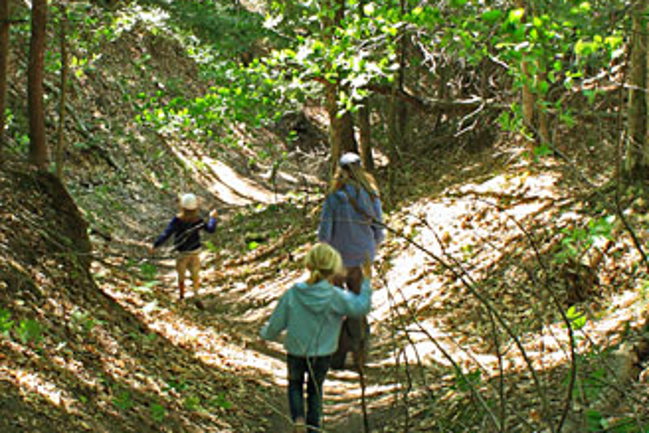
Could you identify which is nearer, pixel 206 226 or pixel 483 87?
pixel 206 226

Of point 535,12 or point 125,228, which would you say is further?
point 125,228

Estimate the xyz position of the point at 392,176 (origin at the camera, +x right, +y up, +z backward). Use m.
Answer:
(1.29, 0.78, -19.41)

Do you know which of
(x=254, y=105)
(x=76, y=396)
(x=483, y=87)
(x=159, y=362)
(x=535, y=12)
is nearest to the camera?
(x=76, y=396)

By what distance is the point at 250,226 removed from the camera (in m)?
20.7

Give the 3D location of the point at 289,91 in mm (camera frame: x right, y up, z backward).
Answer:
(-595, 2058, -16063)

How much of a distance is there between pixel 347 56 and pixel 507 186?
12.9 ft

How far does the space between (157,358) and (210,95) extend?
684 cm

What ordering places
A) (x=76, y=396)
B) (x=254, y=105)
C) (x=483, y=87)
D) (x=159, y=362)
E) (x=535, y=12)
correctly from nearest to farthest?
(x=76, y=396) → (x=159, y=362) → (x=535, y=12) → (x=254, y=105) → (x=483, y=87)

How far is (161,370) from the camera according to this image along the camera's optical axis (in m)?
10.6

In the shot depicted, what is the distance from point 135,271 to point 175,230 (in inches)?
80.6

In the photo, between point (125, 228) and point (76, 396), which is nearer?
point (76, 396)

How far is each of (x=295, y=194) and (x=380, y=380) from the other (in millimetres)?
13543

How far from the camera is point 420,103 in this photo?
17.4 metres

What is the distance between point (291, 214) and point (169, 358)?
9.25m

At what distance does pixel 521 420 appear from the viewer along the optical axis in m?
5.29

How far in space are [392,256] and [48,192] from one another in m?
5.91

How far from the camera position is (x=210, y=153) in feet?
90.6

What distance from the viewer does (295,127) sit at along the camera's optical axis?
94.5ft

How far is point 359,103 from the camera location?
13.1 m

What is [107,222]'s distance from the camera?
19465 millimetres

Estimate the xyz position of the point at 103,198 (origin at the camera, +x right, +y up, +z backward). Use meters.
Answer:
(-4.80, 0.39, -20.73)

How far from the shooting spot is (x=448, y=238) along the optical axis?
15241 millimetres
